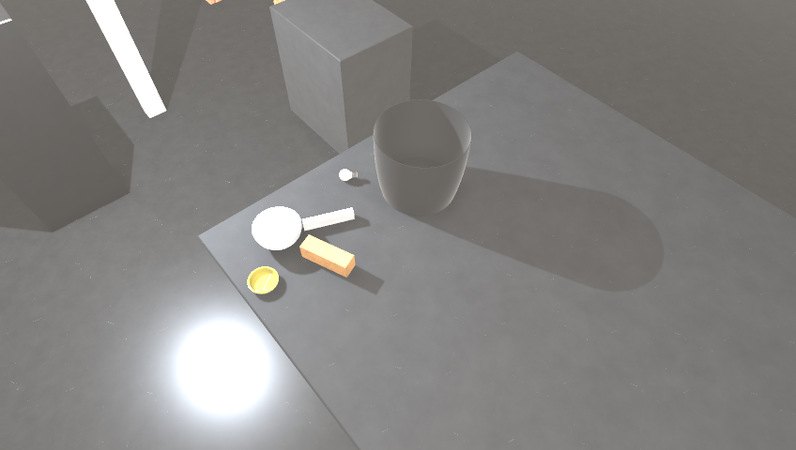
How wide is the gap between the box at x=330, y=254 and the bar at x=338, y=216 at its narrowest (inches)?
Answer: 1.6
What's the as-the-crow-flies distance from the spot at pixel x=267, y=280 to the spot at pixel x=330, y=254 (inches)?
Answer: 5.8
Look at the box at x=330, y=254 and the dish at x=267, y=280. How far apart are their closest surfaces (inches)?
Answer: 2.6
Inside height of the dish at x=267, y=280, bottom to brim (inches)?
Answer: 0.4
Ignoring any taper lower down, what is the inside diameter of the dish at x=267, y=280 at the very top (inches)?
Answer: 2.2
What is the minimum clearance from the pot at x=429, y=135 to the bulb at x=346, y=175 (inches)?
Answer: 2.2
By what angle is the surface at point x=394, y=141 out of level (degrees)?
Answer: 84
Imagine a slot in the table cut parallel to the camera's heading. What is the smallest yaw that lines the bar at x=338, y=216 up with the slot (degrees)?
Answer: 71
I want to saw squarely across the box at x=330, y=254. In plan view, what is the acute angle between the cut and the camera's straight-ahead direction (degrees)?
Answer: 27
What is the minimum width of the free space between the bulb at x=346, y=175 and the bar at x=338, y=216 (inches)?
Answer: 3.8
